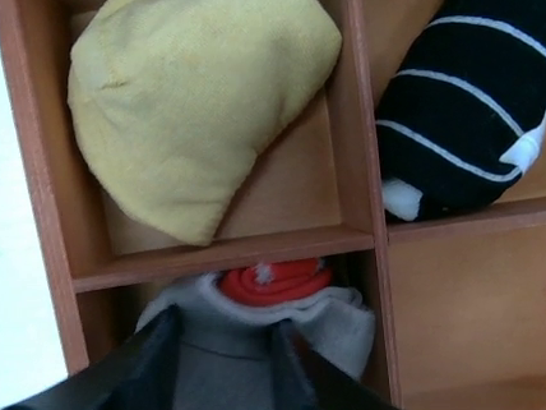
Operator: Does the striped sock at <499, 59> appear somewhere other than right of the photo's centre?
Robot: no
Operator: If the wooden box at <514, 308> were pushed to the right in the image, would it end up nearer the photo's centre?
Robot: no
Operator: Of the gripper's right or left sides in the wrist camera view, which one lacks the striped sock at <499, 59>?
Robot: left
